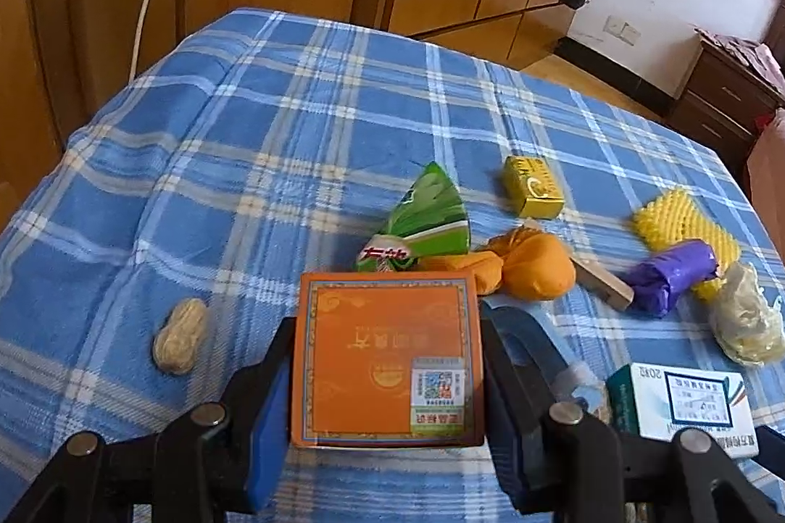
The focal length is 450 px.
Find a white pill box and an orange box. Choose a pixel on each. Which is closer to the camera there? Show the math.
White pill box: pixel (658, 401), depth ≈ 15.7 cm
Orange box: pixel (388, 358), depth ≈ 9.7 cm
Comparison: 9.7 < 15.7
Closer: orange box
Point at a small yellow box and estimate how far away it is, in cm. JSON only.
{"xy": [533, 192], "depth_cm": 24.8}
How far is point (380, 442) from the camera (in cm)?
8.9
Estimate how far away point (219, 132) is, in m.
0.25
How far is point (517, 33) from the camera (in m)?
1.48
